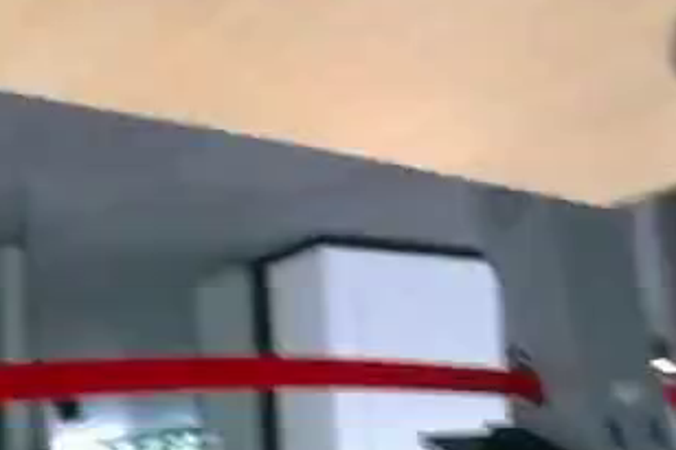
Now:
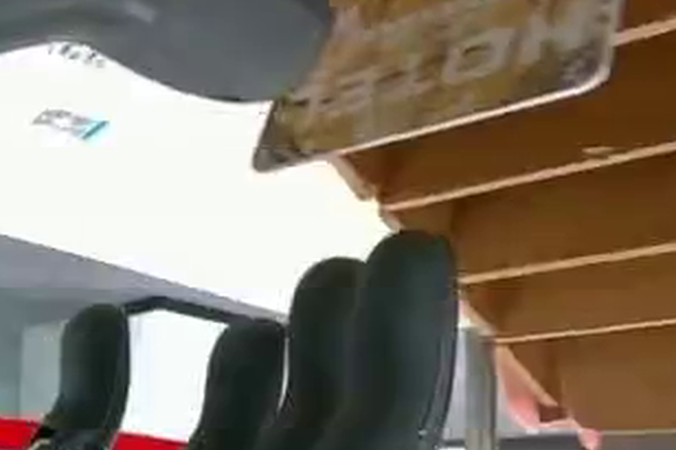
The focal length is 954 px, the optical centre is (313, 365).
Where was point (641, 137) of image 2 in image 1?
out of view
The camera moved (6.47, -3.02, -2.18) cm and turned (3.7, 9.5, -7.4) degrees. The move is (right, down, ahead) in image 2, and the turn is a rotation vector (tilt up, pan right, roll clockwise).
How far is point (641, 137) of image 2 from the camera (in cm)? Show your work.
Same point in image 1: out of view, so can't triangulate
Estimated depth ≈ 16.5 cm
